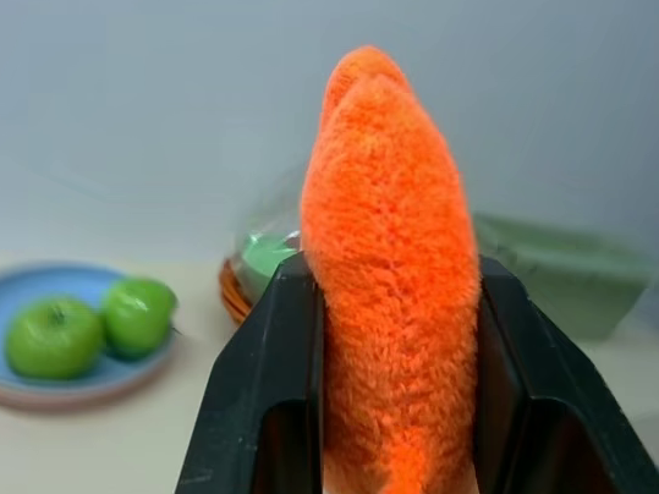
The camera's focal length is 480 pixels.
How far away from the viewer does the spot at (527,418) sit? That's 6.0 centimetres.
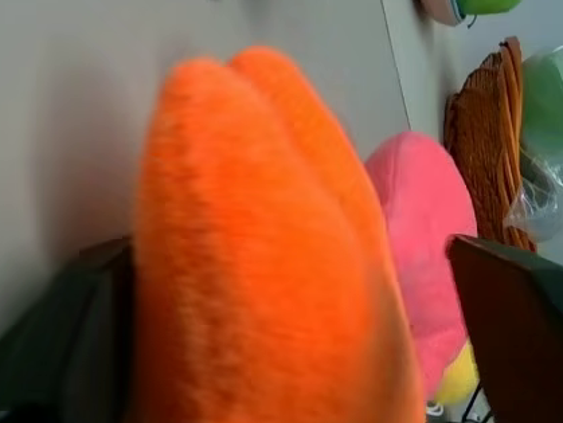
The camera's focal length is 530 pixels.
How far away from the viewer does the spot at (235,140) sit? That's 7.9 centimetres.
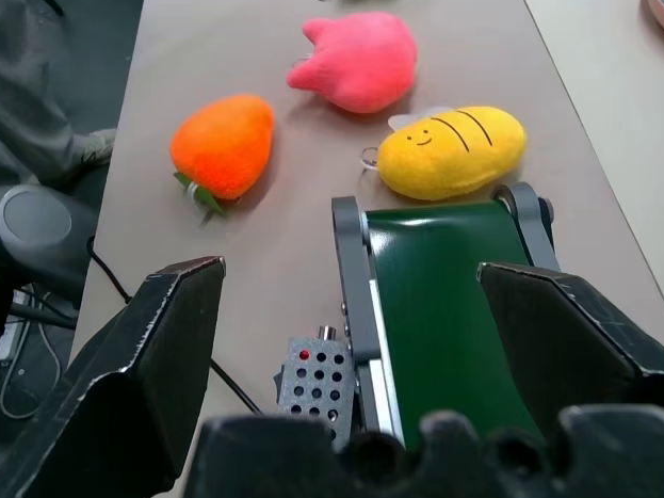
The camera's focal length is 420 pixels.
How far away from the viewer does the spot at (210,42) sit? That's 39.7 centimetres.
